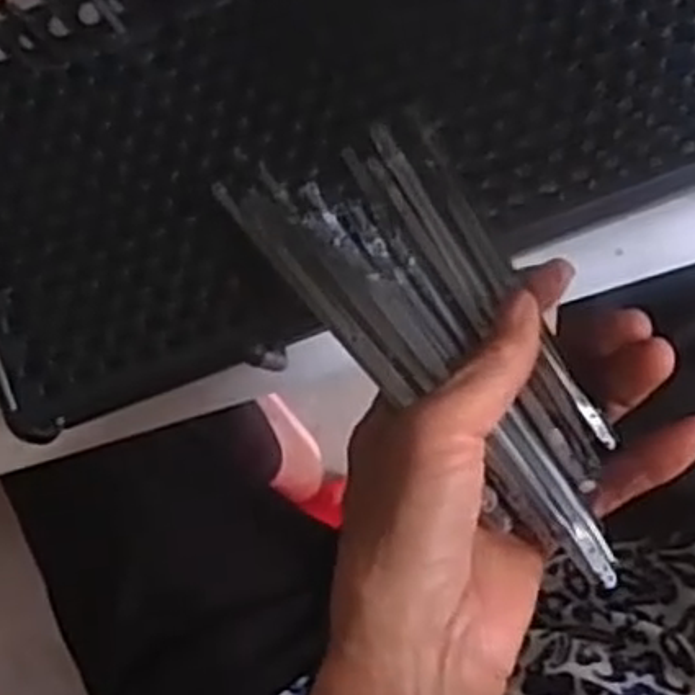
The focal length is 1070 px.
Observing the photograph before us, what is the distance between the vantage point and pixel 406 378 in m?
0.348

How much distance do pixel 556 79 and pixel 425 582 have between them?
186mm

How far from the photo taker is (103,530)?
1.682 ft

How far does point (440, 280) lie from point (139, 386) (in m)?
0.116

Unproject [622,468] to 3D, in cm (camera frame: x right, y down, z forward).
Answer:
(8.9, 3.9, 34.5)

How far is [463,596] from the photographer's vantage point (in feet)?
0.995

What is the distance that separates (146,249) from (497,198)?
0.125 m

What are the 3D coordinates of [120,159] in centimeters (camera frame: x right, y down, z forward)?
(-8.2, -6.8, 38.6)

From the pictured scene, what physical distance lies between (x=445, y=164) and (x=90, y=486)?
248 millimetres

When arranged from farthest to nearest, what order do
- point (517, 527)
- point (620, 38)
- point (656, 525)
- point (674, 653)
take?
point (656, 525), point (674, 653), point (620, 38), point (517, 527)

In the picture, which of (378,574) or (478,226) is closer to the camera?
(378,574)

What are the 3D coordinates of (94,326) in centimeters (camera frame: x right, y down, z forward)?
(-9.1, -0.8, 38.2)

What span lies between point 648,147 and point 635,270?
0.301 ft

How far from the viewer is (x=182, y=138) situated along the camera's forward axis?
0.385 meters

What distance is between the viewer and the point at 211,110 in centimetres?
38.5

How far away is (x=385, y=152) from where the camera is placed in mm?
369

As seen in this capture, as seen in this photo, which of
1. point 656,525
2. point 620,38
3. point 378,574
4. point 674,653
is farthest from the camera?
point 656,525

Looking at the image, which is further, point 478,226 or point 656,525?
point 656,525

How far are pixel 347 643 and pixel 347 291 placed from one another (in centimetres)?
11.6

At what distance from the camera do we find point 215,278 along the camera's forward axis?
37.8 centimetres

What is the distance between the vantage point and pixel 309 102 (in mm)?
381

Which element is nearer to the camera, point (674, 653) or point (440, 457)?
point (440, 457)

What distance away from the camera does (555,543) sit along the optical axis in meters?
0.339
